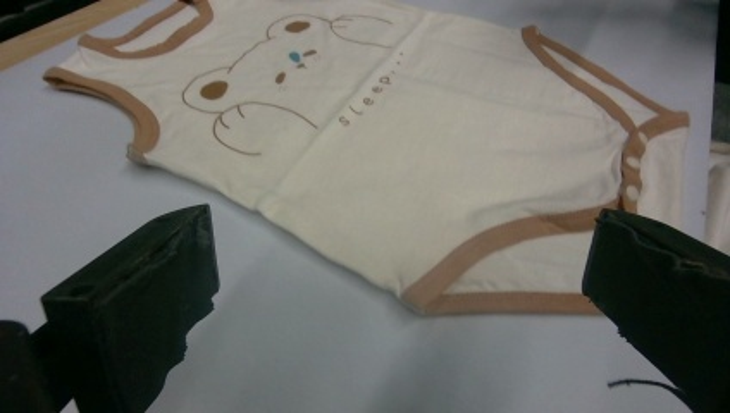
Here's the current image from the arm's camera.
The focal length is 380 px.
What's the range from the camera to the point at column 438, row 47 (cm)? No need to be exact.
Approximately 32 centimetres.
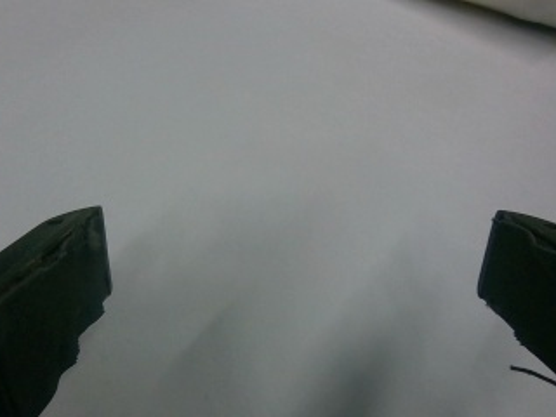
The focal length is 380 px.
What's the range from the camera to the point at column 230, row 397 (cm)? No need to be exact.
Approximately 11 centimetres.
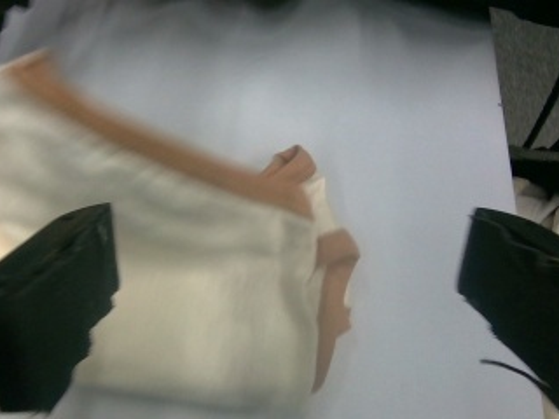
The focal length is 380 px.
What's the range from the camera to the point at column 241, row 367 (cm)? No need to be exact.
Approximately 17 centimetres.
